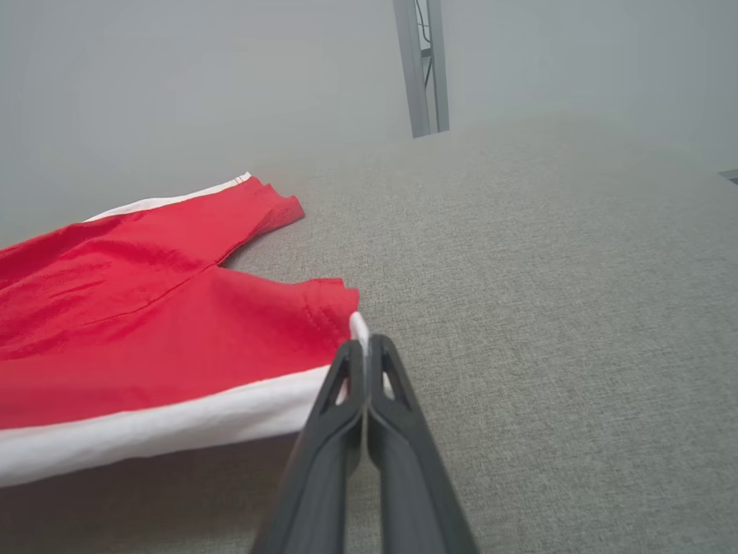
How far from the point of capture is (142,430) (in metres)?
0.137

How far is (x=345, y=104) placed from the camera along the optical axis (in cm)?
72.3

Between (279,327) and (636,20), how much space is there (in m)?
0.788

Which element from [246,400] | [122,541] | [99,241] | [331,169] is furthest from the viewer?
[331,169]

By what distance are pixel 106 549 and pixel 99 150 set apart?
2.529 ft

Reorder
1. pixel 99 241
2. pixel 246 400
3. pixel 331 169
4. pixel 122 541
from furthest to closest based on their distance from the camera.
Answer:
1. pixel 331 169
2. pixel 99 241
3. pixel 122 541
4. pixel 246 400

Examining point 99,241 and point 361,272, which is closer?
point 361,272

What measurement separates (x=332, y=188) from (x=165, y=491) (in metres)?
0.275

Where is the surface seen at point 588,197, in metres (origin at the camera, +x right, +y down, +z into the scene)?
(0.150, -0.054, 0.286)

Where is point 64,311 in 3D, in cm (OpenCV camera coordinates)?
(-20.0, 2.2, 25.8)

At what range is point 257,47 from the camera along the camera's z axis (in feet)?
2.183

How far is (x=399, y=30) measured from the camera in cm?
66.7

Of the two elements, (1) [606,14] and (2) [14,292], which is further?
(1) [606,14]

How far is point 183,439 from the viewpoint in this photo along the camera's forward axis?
0.453 feet

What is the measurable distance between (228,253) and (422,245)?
0.139 meters

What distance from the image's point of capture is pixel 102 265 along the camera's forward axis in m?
0.298

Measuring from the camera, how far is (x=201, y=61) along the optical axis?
0.671 meters

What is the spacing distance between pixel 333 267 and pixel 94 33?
2.166ft

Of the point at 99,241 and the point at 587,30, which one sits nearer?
the point at 99,241

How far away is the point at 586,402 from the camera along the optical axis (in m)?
0.168

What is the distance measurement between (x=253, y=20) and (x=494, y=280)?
620 mm

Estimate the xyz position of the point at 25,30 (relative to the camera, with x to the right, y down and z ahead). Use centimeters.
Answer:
(-52.9, -38.1, 62.7)

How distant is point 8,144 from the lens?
28.26 inches
